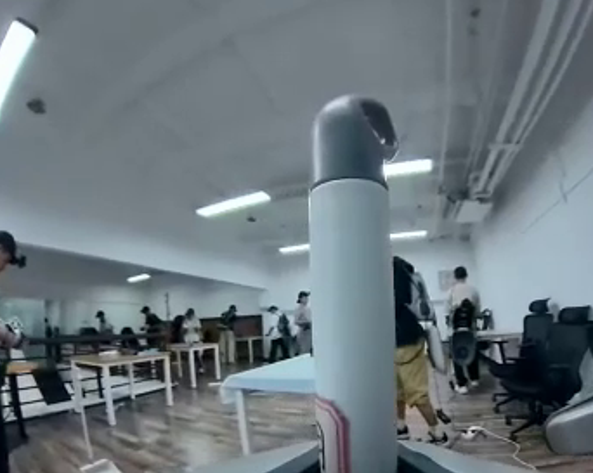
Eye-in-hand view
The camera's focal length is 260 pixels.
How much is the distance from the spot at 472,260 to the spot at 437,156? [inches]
About 113.1 inches, straight-line.
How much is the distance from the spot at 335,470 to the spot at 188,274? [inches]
About 211.0 inches, straight-line.
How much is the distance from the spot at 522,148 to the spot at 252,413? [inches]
About 189.5 inches, straight-line.
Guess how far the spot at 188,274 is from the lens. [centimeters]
It's 496.3 centimeters away.
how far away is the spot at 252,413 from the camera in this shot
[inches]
105.2 inches from the camera.
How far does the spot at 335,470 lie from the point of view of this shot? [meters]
Maybe 0.053 meters.
